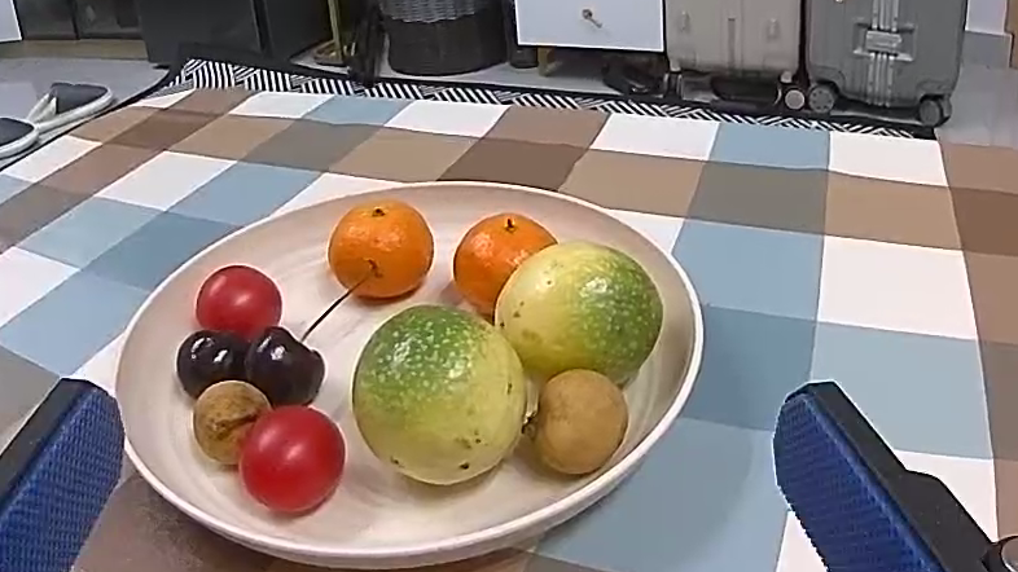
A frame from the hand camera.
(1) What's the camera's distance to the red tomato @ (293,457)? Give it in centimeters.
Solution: Depth: 22.2 centimeters.
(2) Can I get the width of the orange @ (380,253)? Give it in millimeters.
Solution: 43 millimeters
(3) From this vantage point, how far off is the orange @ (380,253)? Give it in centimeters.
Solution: Looks like 31.8 centimeters.
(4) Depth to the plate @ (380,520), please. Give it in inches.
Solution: Around 9.0 inches.
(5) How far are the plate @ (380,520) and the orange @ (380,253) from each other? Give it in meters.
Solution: Somewhere around 0.117 meters.
